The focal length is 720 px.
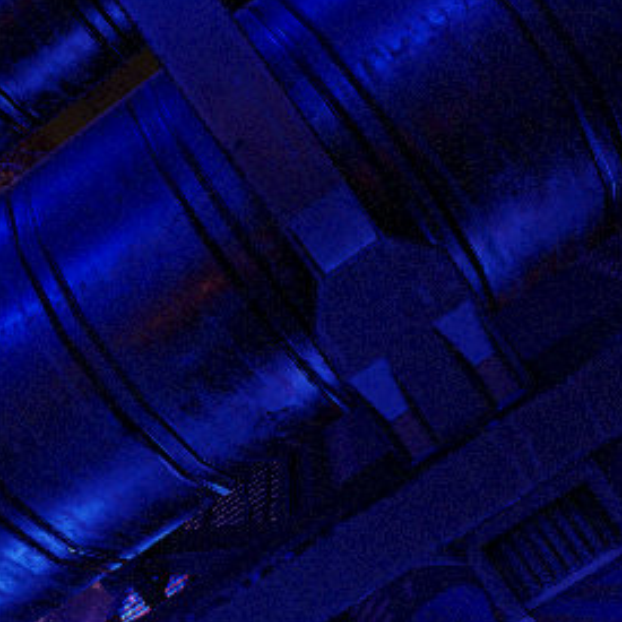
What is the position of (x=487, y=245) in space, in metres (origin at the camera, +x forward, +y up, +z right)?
(2.06, 0.19, 0.48)

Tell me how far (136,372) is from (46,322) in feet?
0.96

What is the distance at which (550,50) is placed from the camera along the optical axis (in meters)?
1.88

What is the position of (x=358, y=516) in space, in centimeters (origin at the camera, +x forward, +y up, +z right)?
(180, -49, 10)

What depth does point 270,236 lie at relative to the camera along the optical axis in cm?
194

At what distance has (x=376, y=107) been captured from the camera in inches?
74.4

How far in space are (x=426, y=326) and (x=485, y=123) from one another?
582 millimetres

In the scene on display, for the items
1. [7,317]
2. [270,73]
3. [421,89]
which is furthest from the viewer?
[7,317]

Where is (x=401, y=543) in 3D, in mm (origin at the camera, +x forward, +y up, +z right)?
(1821, -556, 208)

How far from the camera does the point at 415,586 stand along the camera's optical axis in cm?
433

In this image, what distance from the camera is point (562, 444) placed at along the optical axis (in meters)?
1.79

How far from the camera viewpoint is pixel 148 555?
3.12 meters

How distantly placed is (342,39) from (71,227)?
925mm

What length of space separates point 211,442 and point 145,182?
784 mm

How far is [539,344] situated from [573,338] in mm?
4423

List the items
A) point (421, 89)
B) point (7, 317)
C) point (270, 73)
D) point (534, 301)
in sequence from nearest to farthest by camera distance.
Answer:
point (270, 73)
point (421, 89)
point (7, 317)
point (534, 301)

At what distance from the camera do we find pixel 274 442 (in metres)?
2.30

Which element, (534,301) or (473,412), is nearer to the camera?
(473,412)

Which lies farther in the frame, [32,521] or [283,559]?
[32,521]

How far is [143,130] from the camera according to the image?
2.08 m

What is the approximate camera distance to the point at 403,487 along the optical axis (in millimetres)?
1794

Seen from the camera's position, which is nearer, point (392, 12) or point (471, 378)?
point (471, 378)

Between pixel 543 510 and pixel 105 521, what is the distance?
1.24 meters
